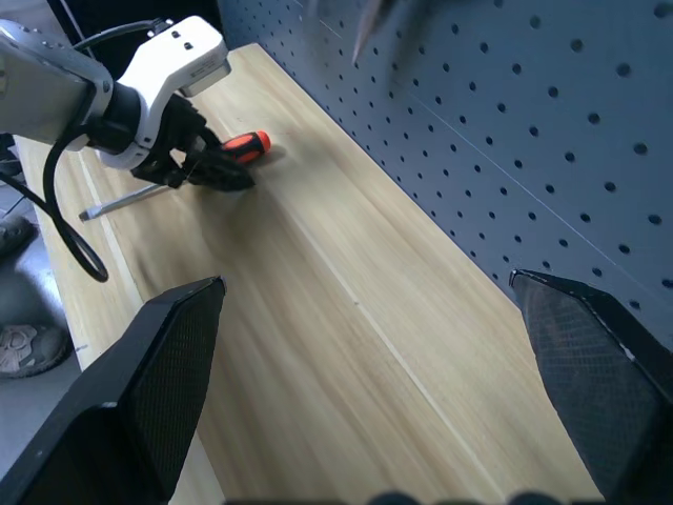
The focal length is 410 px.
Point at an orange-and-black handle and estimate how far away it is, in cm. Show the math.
Position in the image: (244, 147)
Edges: (242, 135), (253, 160)
Size in the image = √((253 − 242)² + (160 − 135)²) = 27 px
Real size ≈ 2.5 cm
Depth = focal length × real size ÷ size in the image = 410 × 2.5 ÷ 27 = 38.0 cm
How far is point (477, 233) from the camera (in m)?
0.306
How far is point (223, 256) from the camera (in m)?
0.331
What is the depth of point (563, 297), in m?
0.082
